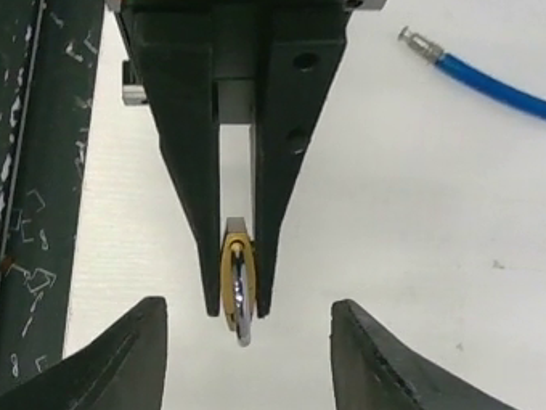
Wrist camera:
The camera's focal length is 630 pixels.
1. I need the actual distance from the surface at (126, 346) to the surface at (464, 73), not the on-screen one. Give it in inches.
15.3
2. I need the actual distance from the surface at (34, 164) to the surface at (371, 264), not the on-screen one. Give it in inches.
8.7
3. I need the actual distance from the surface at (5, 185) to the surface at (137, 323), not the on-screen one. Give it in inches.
11.1
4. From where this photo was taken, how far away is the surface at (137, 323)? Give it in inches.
4.8
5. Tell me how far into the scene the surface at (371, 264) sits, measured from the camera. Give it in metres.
0.394
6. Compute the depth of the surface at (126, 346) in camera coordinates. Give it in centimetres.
10.7
